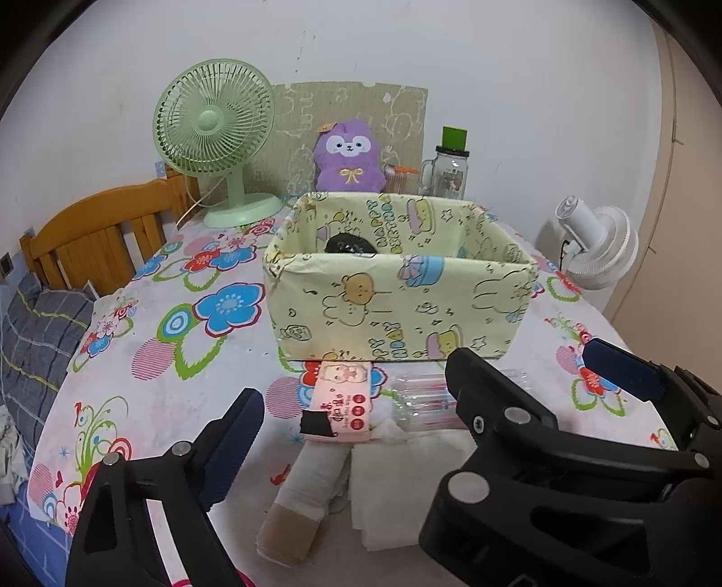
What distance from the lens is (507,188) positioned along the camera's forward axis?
0.649 metres

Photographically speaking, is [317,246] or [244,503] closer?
[244,503]

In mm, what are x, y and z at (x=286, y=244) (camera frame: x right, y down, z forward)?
(-57, -53, 198)

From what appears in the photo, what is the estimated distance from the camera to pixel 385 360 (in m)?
0.229

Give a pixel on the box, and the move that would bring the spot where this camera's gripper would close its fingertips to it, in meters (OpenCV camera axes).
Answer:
(397, 312), offset (0.023, -0.037, 0.056)

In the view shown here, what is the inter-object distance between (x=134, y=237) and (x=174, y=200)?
20.7cm

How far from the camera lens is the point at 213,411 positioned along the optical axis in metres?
0.182

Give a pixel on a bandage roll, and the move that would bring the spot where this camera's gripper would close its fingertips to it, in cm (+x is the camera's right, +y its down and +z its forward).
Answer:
[307,492], offset (-3.1, 6.4, -0.1)

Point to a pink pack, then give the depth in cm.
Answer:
(343, 402), 17.6 cm

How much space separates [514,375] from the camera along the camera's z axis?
215 mm

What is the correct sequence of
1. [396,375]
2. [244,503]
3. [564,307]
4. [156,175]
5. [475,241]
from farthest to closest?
[156,175] > [564,307] > [475,241] > [396,375] > [244,503]

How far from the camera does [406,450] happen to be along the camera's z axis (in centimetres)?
14.7

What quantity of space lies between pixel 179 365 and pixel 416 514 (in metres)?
0.227

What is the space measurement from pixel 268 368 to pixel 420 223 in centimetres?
21.7

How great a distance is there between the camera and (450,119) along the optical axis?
1.728 feet

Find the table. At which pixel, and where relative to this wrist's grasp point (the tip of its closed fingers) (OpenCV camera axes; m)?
(190, 389), offset (-0.146, 0.027, 0.065)

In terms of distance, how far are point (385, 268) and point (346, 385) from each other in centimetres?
8.6

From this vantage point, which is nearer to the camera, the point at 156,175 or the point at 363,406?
the point at 363,406

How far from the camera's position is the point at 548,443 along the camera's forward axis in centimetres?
4.7

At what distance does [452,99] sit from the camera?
0.491 meters

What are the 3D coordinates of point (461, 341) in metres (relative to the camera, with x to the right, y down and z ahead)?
(0.077, 0.020, 0.210)
